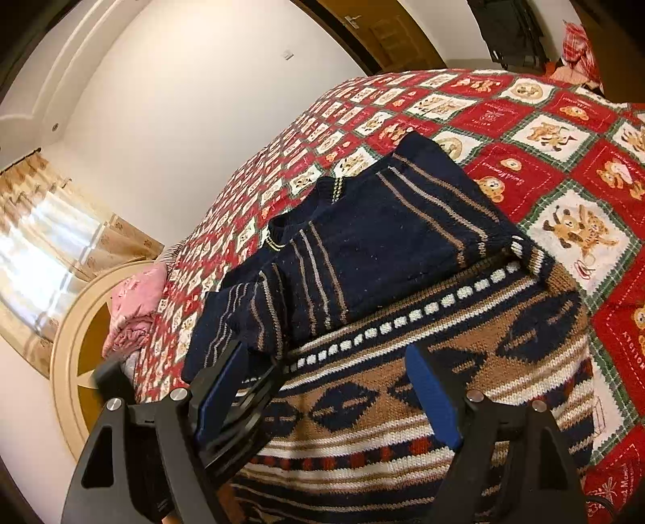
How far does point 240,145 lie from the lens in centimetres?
181.8

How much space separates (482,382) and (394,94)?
603mm

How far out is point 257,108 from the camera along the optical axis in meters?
1.695

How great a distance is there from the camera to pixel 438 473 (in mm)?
106

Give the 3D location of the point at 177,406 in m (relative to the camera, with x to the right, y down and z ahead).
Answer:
(-0.051, 0.045, 0.067)

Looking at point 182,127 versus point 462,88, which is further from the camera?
point 182,127

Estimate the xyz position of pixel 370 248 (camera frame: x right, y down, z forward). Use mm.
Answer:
(44, -28, 236)

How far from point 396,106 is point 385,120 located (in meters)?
0.057

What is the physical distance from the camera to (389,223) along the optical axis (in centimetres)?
23.7

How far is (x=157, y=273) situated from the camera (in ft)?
4.151

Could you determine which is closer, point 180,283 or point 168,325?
point 168,325

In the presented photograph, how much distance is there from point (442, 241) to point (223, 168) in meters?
2.150

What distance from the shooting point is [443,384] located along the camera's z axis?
78mm

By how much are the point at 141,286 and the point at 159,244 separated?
92.8 cm

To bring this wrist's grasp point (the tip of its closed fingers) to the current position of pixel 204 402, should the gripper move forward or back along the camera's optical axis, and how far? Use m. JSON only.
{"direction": "back", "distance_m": 0.057}

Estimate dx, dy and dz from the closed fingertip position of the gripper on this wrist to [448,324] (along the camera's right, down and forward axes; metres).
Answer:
(0.084, -0.004, 0.026)

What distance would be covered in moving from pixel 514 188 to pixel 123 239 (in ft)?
7.454

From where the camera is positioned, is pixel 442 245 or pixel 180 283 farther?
pixel 180 283

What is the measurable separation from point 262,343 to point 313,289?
0.077 m

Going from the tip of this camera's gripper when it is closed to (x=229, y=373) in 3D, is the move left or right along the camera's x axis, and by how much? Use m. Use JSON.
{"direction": "left", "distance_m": 0.042}

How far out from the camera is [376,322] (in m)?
0.199

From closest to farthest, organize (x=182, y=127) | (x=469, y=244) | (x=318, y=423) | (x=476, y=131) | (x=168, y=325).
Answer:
(x=469, y=244) → (x=318, y=423) → (x=476, y=131) → (x=168, y=325) → (x=182, y=127)

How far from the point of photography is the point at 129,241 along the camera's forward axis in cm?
155.7

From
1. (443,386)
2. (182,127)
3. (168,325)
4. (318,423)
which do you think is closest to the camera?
(443,386)

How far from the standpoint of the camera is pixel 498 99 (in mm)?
218

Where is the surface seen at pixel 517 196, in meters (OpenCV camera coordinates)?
(0.165, -0.071, 0.158)

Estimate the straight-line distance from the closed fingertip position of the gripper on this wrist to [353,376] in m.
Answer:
0.072
